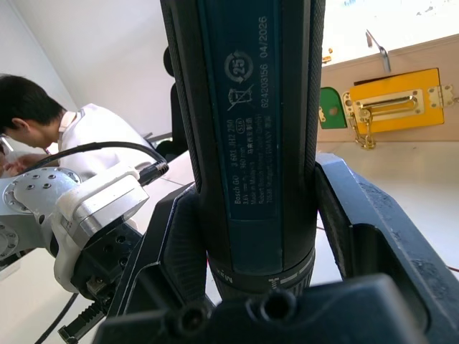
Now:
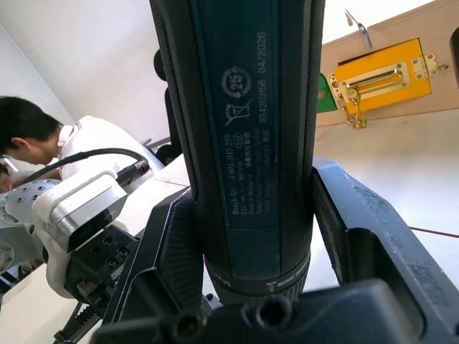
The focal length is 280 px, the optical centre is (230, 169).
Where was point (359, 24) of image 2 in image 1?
[381, 47]
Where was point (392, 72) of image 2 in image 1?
[407, 98]
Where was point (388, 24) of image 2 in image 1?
[409, 51]
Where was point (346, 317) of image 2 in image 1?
on the gripper
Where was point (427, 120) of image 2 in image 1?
[437, 148]
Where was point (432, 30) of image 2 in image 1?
[452, 62]
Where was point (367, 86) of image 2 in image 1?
[381, 109]
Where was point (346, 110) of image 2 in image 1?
[357, 130]
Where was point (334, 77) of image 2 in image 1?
[348, 96]
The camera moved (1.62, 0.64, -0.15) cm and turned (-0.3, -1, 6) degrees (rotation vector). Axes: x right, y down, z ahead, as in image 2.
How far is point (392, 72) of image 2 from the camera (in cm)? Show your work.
Same point in image 1: (407, 98)
Lens distortion: small
Without the rotation = (407, 98) rotated by (0.3, 1, -6) degrees = (406, 77)
Parallax in x = 406 - 392 = 14 px
Pixels from centre = 406 - 230 = 176 px
Depth = (focal length * move right - pixels from centre * move ahead) / parallax = (280 * 1.62 - 176 * (-0.15)) / 14 = (453.6 - (-26.4)) / 14 = 480 / 14 = 34.3 cm
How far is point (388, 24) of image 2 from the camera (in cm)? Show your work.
Same point in image 1: (409, 51)
Lens distortion: small
Without the rotation = (409, 51) rotated by (0.3, 1, -6) degrees = (403, 29)
Parallax in x = 403 - 388 = 15 px
Pixels from centre = 403 - 230 = 173 px
Depth = (focal length * move right - pixels from centre * move ahead) / parallax = (280 * 1.62 - 173 * (-0.15)) / 15 = (453.6 - (-25.95)) / 15 = 479.55 / 15 = 32.0 cm
